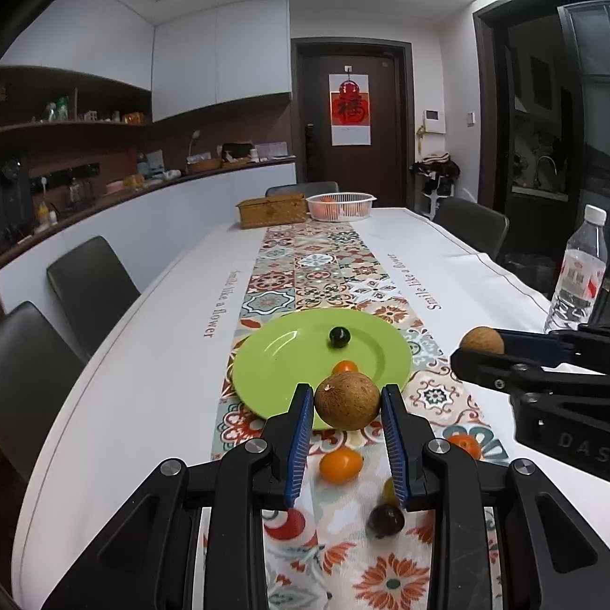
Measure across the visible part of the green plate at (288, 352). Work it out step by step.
Real size ~ 21.9 cm
Edges: (232, 376), (404, 338)
Size in pixels = sqrt((404 - 232)**2 + (376 - 338)**2) = 176 px
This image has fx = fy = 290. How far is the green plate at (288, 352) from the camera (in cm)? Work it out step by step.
Depth = focal length * real size / size in pixels = 290 * 21.9 / 176 = 36.1 cm
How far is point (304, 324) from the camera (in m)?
0.414
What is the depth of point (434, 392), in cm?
31.3
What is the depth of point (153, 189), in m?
1.342
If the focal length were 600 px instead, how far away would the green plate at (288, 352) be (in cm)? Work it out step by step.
Depth = focal length * real size / size in pixels = 600 * 21.9 / 176 = 74.7 cm
